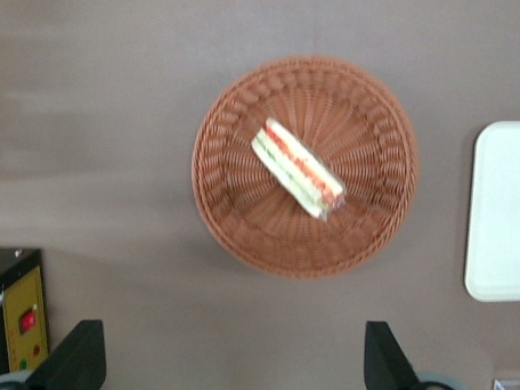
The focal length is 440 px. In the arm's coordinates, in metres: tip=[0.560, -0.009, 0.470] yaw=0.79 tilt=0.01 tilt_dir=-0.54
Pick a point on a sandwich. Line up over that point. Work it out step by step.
Sandwich: pixel (299, 168)
Going straight down, the gripper lands at: (259, 166)
Offset right in the image ~ 0.049 m
Offset up in the image ~ 0.009 m
Image right, in the arm's axes = (cos(yaw), sin(yaw)) = (cos(0.79), sin(0.79)) = (0.704, 0.710)
Image up, in the arm's axes = (-sin(yaw), cos(yaw)) = (-0.710, 0.704)
Move = offset right * image right + offset up * image up = 0.049 * (0.704, 0.710) + 0.009 * (-0.710, 0.704) = (0.028, 0.041) m
New position = tip + move = (0.560, -0.009) + (0.028, 0.041) = (0.588, 0.032) m
Distance to move = sqrt(0.028**2 + 0.041**2) = 0.050 m
Lined up already (within 0.02 m)? 0.050 >= 0.02, so no
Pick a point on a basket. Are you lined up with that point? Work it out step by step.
Basket: pixel (234, 233)
Going straight down, the gripper lands at: (259, 166)
Offset right in the image ~ -0.036 m
Offset up in the image ~ -0.088 m
Image right, in the arm's axes = (cos(yaw), sin(yaw)) = (cos(0.79), sin(0.79)) = (0.704, 0.710)
Image up, in the arm's axes = (-sin(yaw), cos(yaw)) = (-0.710, 0.704)
Move = offset right * image right + offset up * image up = -0.036 * (0.704, 0.710) + (-0.088) * (-0.710, 0.704) = (0.037, -0.088) m
New position = tip + move = (0.560, -0.009) + (0.037, -0.088) = (0.597, -0.097) m
Distance to move = sqrt(0.037**2 + (-0.088)**2) = 0.095 m
Lined up (within 0.02 m)? 0.095 >= 0.02, so no
